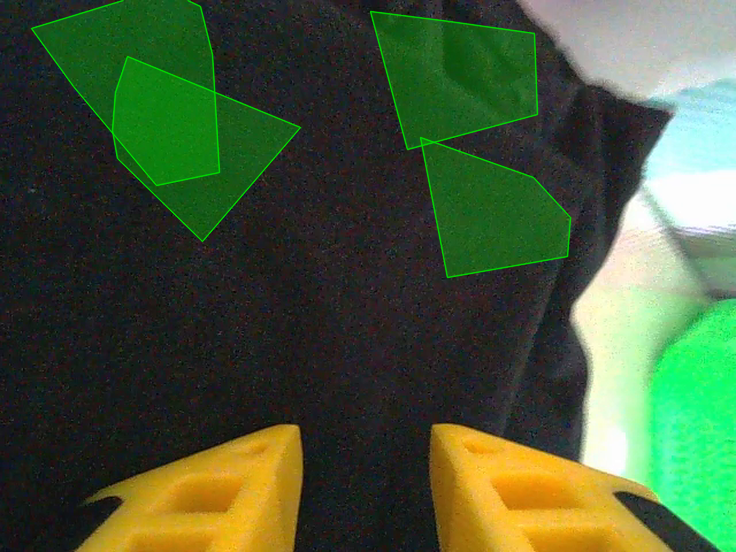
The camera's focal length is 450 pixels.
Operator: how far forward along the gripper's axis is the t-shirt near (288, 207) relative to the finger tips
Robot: Roughly 2.5 centimeters.
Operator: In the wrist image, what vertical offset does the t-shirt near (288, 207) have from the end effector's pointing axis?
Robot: Up: 4.4 centimeters.
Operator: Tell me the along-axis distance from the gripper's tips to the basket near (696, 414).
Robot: Roughly 13.6 centimeters.
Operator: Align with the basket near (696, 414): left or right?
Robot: Right.
